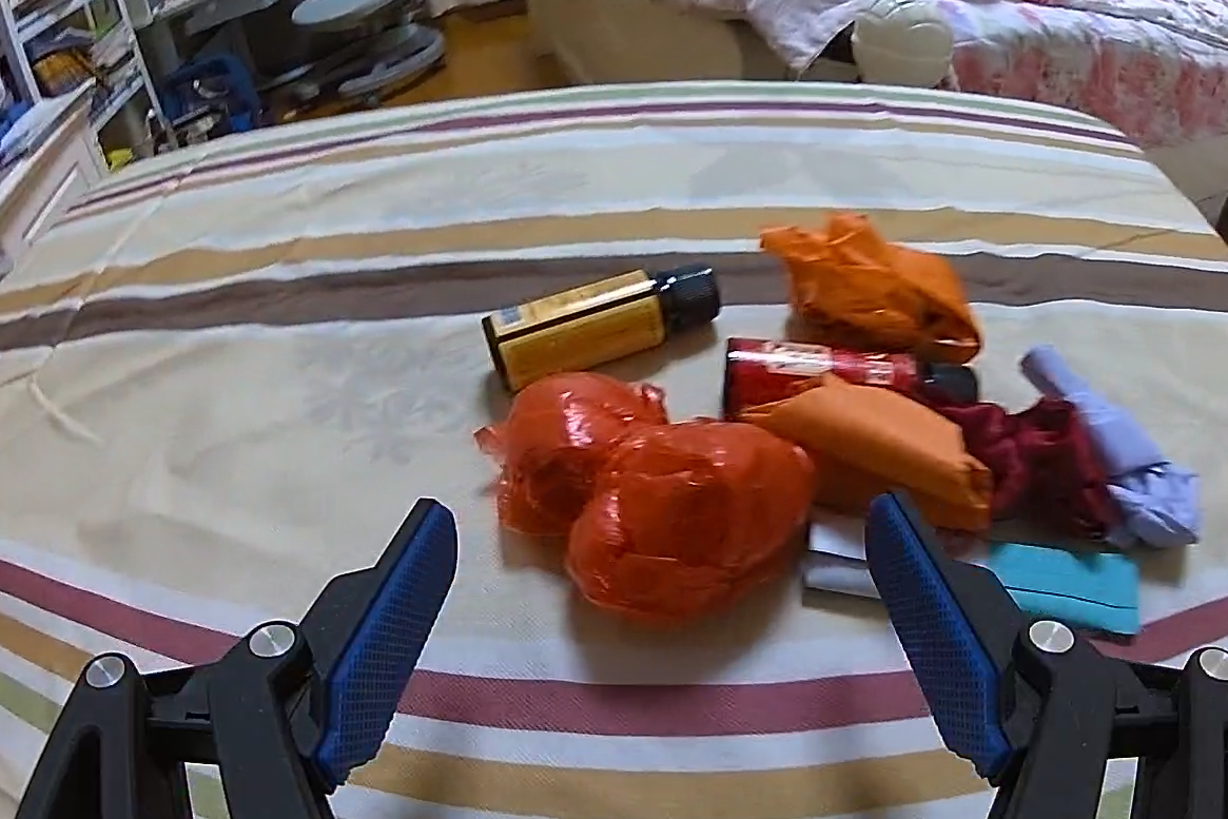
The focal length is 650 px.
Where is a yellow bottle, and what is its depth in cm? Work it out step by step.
Location: (593, 329)
Endpoints: (490, 357), (719, 286)
Size in pixels = √((719 − 490)² + (357 − 286)²) = 240 px
Physical size ≈ 7.1 cm
Depth = focal length × physical size / size in pixels = 650 × 7.1 / 240 = 19.2 cm
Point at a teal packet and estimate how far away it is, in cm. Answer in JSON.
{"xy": [1063, 587], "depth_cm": 12.8}
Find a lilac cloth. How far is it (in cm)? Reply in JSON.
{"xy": [1126, 455], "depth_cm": 13.9}
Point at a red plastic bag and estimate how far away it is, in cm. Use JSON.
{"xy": [662, 487], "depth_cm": 11.9}
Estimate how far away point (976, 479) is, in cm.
12.8
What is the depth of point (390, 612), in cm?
8.5
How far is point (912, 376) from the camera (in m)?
0.160
